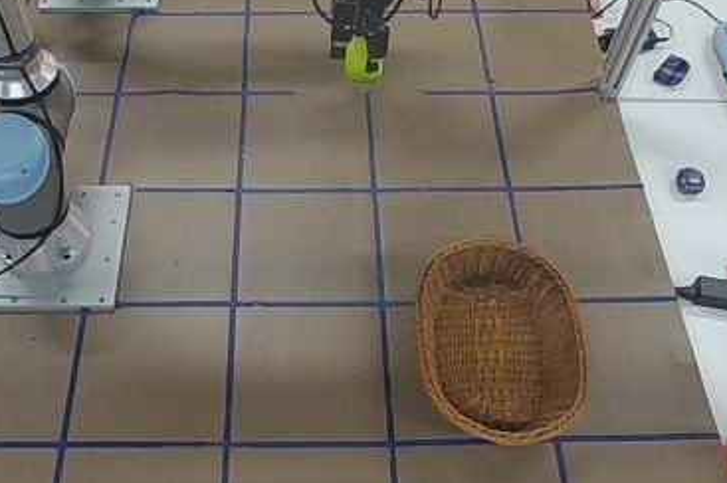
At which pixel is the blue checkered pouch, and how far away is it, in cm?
(674, 70), 152.2 cm
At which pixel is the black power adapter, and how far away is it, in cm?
(708, 291), 125.7 cm
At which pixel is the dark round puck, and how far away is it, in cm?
(688, 181), 138.7 cm
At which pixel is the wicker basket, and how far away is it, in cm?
(502, 329), 113.6 cm
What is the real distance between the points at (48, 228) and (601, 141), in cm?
98.6
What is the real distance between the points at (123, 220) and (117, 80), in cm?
36.4
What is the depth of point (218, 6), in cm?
156.0
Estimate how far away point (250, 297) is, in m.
1.188
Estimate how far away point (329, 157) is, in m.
1.342
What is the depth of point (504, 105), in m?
1.399
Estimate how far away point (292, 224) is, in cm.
126.4
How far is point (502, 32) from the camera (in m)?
1.506
